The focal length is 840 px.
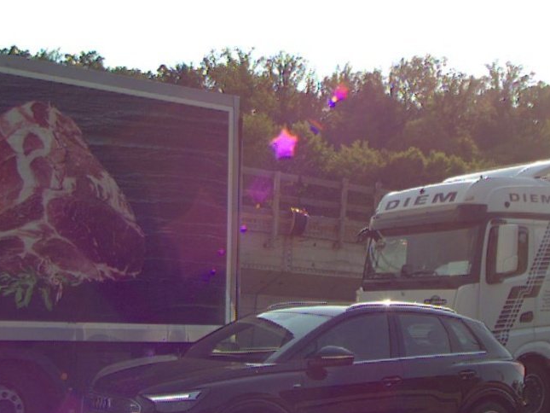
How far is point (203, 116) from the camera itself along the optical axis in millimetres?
9392

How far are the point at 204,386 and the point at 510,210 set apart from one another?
766 cm

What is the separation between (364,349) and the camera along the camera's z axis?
6.83 meters

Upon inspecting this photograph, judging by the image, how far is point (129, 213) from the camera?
8736mm

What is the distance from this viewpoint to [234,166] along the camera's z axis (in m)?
9.43

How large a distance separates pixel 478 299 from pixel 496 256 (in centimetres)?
64

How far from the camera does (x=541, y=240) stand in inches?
519

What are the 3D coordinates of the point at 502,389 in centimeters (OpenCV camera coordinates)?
(224, 176, 850)

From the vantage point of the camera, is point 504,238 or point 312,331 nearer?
point 312,331

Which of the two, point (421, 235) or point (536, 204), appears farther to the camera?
point (421, 235)

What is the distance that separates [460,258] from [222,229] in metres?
4.74

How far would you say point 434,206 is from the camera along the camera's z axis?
42.6 ft

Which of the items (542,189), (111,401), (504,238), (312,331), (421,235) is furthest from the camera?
(421,235)

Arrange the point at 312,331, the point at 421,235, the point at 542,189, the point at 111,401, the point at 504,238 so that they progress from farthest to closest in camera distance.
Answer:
1. the point at 421,235
2. the point at 542,189
3. the point at 504,238
4. the point at 312,331
5. the point at 111,401

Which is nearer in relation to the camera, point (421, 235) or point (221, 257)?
point (221, 257)

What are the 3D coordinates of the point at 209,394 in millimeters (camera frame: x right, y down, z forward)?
(-513, 1411, 6460)

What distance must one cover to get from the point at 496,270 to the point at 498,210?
2.87ft

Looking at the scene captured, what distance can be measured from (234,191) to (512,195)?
525 cm

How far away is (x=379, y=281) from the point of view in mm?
13436

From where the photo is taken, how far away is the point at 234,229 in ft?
30.8

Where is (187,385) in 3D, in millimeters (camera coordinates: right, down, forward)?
(-673, 1314, 6332)

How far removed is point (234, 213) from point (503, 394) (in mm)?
3365

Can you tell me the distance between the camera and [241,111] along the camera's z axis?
31.0ft
